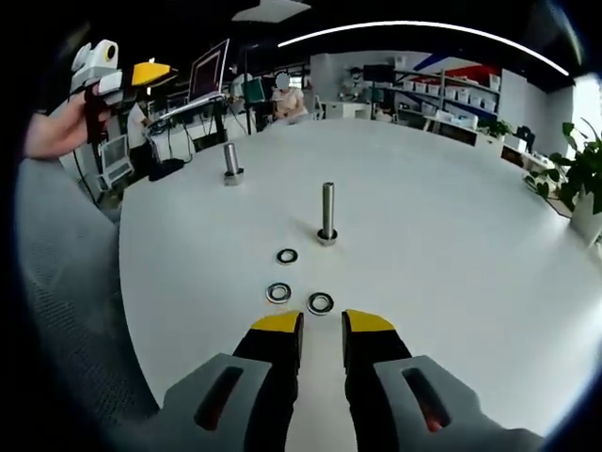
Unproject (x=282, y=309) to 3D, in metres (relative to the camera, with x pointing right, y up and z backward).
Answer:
(-0.025, -0.063, -0.135)

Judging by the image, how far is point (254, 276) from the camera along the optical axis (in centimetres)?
16.0

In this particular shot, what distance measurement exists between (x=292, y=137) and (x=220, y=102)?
335 mm

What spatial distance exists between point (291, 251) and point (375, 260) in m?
0.079

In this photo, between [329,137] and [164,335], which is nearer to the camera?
[164,335]

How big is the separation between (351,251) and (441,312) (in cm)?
9.9

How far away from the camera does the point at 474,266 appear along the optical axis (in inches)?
6.14

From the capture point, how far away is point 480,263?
0.159m

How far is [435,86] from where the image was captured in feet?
9.234

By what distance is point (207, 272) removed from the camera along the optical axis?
0.527 ft

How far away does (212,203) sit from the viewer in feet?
0.859

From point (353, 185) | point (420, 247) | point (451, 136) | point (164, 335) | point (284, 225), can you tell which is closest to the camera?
point (164, 335)

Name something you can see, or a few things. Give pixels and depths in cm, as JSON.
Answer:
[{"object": "bare stud", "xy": [327, 213], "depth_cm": 17.3}]

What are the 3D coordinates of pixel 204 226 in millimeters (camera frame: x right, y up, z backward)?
(-138, -3, -219)

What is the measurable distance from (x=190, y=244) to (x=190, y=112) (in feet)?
2.090

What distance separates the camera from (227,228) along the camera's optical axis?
214 mm

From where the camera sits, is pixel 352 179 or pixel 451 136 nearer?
pixel 352 179

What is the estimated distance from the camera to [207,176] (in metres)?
0.354
